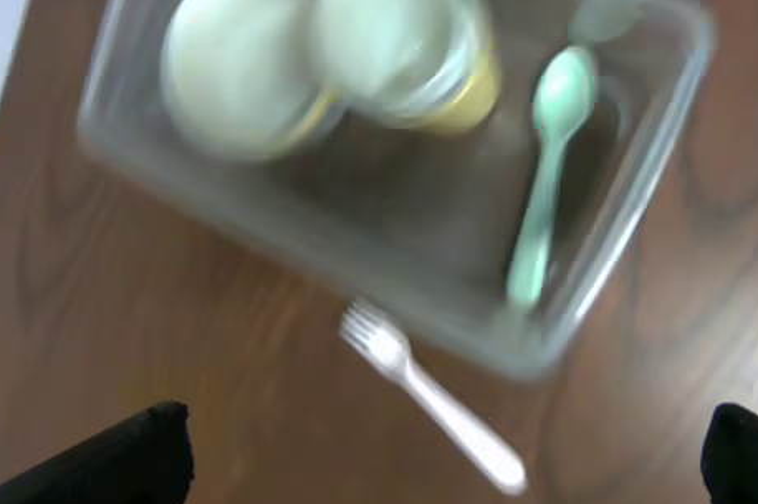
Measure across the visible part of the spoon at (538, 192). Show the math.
Actual size ≈ 16.3 cm
Opposite edges: (509, 295), (580, 46)
Size in pixels = √((580 − 509)² + (295 − 46)²) = 259 px
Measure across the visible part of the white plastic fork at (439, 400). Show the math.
Actual size ≈ 16.4 cm
Opposite edges: (348, 312), (525, 483)
Size in pixels = √((525 − 348)² + (483 − 312)²) = 246 px
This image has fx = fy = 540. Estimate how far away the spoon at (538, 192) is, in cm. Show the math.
Distance from the camera = focal length × actual size / size in pixels = 540 × 16.3 / 259 = 34.0 cm
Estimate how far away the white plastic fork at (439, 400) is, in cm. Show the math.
Distance from the camera = focal length × actual size / size in pixels = 540 × 16.4 / 246 = 36.0 cm
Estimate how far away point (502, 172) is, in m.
0.348
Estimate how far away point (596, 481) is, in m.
0.339
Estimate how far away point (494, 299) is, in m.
0.353
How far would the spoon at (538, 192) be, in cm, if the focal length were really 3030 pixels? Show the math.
Distance from the camera = focal length × actual size / size in pixels = 3030 × 16.3 / 259 = 190.7 cm
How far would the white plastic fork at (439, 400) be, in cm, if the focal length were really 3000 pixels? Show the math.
Distance from the camera = focal length × actual size / size in pixels = 3000 × 16.4 / 246 = 200.0 cm
